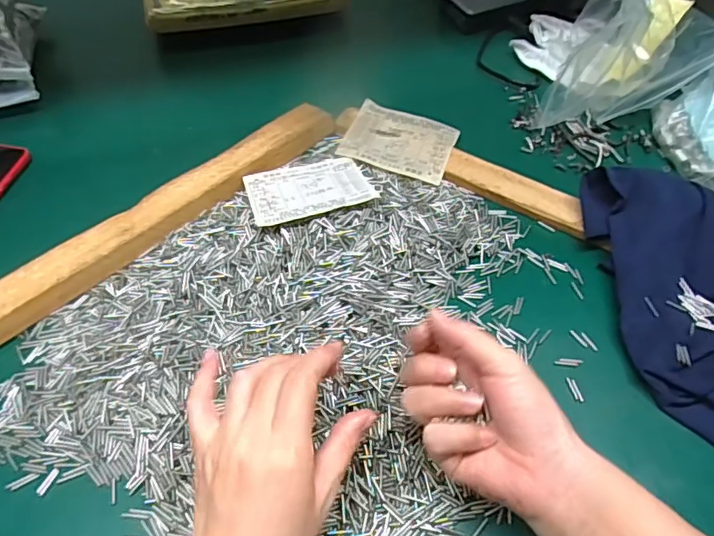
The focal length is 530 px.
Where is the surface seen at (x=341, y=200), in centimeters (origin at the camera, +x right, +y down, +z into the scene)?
(-1.3, -6.0, 46.7)

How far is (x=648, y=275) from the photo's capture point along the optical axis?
1.393ft

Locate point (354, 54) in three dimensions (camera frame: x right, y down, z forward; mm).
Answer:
(-3, -299, 740)

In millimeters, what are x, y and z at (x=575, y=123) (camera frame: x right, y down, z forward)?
(238, -158, 578)

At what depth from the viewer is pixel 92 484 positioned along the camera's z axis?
35.4 centimetres

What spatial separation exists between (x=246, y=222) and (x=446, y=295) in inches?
7.33

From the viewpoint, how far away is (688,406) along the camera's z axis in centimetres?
38.2

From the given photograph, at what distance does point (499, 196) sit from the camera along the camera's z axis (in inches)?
19.99

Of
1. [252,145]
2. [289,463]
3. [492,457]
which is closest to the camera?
[289,463]

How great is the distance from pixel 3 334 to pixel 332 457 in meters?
0.288

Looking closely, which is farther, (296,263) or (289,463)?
(296,263)

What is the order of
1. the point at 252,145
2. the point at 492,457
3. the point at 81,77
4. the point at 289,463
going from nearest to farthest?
the point at 289,463 < the point at 492,457 < the point at 252,145 < the point at 81,77

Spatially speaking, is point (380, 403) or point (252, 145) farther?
point (252, 145)

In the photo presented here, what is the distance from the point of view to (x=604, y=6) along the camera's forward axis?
56.6 cm

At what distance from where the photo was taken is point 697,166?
0.525m

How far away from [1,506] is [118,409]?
88 millimetres

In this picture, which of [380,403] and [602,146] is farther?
[602,146]

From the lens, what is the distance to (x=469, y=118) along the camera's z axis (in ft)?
2.054

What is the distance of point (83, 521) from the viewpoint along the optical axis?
1.117 feet

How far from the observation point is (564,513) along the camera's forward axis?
27.9 centimetres

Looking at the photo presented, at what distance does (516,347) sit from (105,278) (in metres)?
0.347

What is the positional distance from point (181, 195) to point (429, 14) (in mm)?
459

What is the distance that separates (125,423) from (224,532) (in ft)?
0.491
